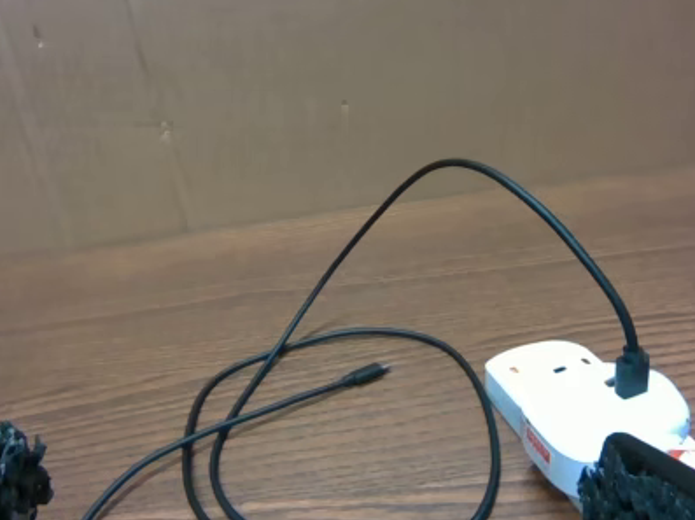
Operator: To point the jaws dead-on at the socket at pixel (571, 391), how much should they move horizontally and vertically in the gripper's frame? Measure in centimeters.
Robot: 12.0 right and 10.5 down
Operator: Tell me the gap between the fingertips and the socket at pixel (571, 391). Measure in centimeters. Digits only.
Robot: 22.0
